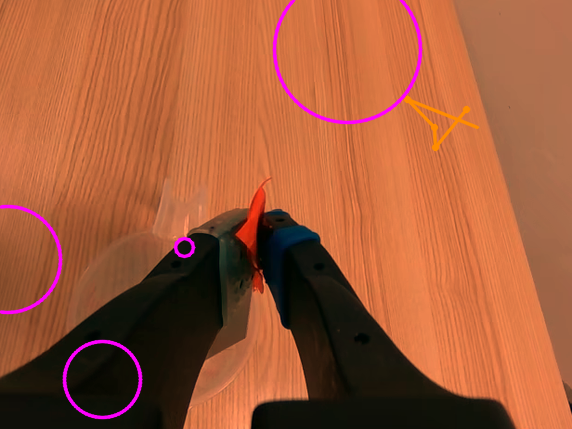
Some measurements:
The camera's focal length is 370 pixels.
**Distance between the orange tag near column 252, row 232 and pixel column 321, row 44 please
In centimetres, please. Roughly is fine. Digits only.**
37

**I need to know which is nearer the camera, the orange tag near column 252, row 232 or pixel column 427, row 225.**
orange tag near column 252, row 232

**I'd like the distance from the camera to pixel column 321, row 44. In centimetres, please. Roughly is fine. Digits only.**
43

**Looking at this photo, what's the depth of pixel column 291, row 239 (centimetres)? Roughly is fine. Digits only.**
10

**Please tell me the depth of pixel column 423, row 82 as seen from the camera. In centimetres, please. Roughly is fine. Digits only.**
47

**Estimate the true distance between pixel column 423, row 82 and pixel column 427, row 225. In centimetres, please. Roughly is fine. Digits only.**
20

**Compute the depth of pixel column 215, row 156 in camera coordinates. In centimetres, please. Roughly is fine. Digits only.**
33

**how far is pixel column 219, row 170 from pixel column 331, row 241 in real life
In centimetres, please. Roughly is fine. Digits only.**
12

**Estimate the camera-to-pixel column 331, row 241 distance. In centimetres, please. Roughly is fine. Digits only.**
34

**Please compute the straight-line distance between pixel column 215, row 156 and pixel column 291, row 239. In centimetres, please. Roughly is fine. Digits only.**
24

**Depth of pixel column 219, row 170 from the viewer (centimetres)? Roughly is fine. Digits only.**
32

